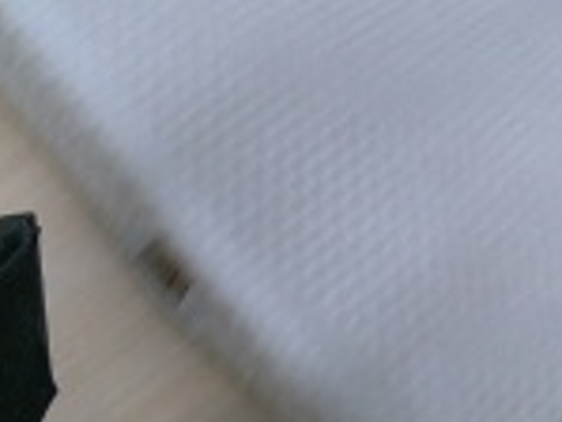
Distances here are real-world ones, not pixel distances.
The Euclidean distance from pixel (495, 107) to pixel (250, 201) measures 68 millimetres.
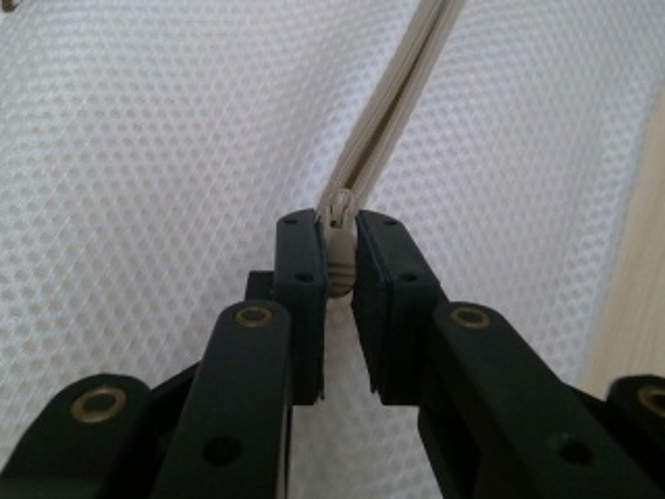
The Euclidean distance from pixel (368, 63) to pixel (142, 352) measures 109 millimetres.
